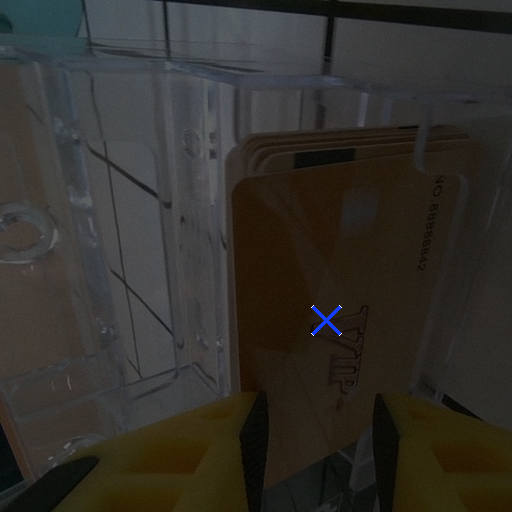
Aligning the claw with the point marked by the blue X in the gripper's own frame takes zero centimetres right and two centimetres up.
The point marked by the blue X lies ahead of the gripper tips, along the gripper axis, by one centimetre.
